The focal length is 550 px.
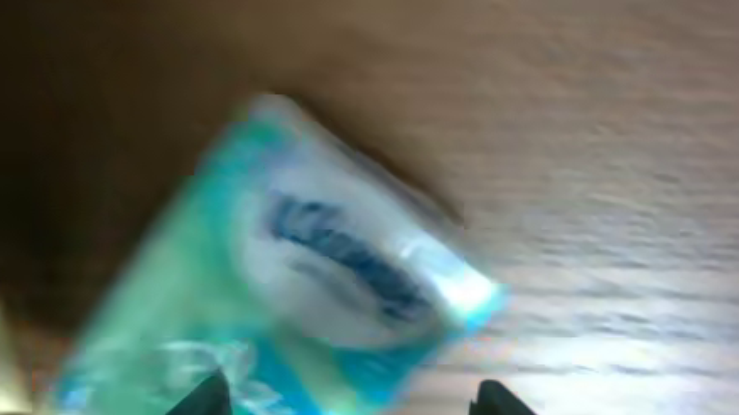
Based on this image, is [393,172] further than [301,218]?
Yes

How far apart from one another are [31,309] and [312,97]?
77 millimetres

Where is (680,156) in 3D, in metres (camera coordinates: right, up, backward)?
(0.066, 0.011, -0.117)

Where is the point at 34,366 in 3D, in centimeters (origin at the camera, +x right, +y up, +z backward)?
(-7.6, -3.6, -12.1)

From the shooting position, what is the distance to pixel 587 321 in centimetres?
12.8

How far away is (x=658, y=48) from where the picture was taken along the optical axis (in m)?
0.11

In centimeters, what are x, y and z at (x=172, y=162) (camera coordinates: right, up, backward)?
(-4.0, 0.9, -10.9)

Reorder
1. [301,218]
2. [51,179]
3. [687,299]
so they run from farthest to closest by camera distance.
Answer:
[687,299]
[51,179]
[301,218]

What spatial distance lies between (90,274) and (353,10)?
0.255 feet

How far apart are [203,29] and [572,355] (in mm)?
109

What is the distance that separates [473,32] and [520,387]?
0.272ft

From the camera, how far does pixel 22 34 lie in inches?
3.91

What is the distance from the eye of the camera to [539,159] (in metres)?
0.12

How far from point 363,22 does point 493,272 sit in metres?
0.06

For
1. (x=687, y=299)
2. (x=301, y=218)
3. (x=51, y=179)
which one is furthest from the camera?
(x=687, y=299)

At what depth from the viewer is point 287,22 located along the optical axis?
0.10 metres

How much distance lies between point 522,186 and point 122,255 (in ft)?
0.28

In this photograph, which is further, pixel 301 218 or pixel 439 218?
pixel 439 218

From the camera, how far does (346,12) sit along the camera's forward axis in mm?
103

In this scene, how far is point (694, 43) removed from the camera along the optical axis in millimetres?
110

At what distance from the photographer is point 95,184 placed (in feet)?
0.36

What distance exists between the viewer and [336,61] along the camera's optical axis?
10.6 cm
